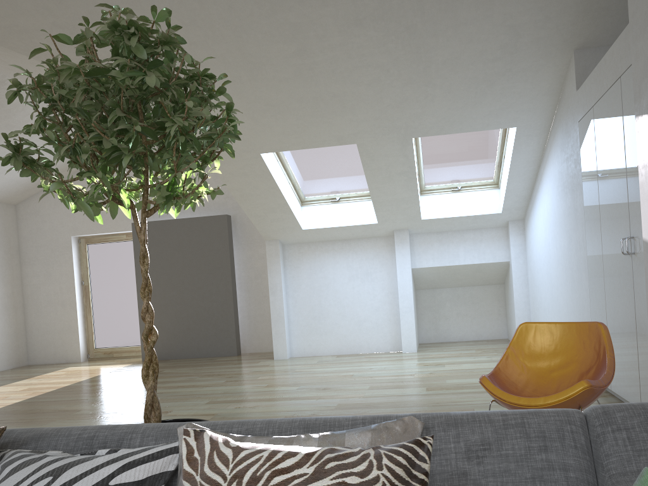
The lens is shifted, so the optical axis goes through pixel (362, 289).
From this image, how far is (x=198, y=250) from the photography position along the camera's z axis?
29.3ft

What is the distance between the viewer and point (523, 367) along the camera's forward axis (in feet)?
11.0

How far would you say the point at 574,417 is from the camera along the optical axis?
140 centimetres

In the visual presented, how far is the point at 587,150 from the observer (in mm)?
4503

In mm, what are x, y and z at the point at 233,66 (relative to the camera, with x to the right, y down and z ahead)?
(-1106, -1915, 4813)

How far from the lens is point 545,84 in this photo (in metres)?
5.10

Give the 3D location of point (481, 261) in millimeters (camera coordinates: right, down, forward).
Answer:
(1660, -390, 7833)

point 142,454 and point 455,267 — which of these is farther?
point 455,267

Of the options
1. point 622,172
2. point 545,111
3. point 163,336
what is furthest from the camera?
point 163,336

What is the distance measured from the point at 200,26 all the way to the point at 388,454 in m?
4.26

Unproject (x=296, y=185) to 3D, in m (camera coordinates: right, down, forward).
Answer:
(-0.87, -1.36, 7.34)

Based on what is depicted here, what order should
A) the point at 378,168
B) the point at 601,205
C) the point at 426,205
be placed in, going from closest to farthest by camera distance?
the point at 601,205 → the point at 378,168 → the point at 426,205

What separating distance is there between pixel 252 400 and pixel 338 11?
3.42 m

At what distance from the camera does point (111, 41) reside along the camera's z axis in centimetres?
182

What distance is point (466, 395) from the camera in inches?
190

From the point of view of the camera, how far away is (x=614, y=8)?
14.1 ft

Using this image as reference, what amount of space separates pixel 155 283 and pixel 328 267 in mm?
2984

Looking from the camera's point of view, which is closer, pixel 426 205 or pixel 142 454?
pixel 142 454

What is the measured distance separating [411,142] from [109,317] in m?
6.52

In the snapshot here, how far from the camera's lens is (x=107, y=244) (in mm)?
9688

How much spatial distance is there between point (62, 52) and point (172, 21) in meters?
1.05

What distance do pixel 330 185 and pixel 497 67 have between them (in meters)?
3.05

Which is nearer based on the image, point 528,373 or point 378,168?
point 528,373
